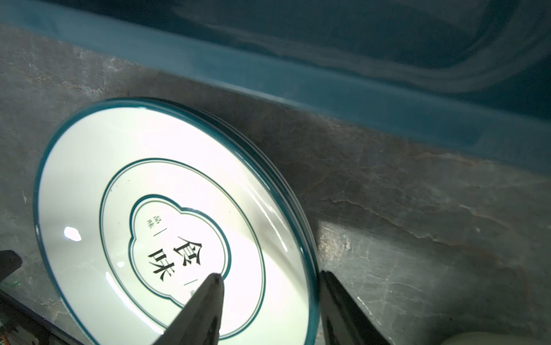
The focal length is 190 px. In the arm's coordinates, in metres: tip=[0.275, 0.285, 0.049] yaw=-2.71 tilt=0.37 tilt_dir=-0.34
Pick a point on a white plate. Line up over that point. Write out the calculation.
White plate: pixel (163, 203)
Where the gripper would land: (273, 261)
Error right in the image: about -0.075 m
Error up in the image: about 0.023 m
Image right, in the arm's axes = (cos(yaw), sin(yaw)) = (cos(-2.71), sin(-2.71)) = (-0.908, -0.418)
Image up, in the arm's axes = (-sin(yaw), cos(yaw)) = (0.418, -0.908)
Move = error right * image right + error up * image up = -0.075 * (-0.908, -0.418) + 0.023 * (0.418, -0.908) = (0.078, 0.010) m
Goal = tip + move = (0.275, 0.285) + (0.078, 0.010) = (0.353, 0.295) m
Length of the move = sqrt(0.078^2 + 0.010^2) = 0.079 m
Lined up already (within 0.02 m)? 0.079 >= 0.02, so no
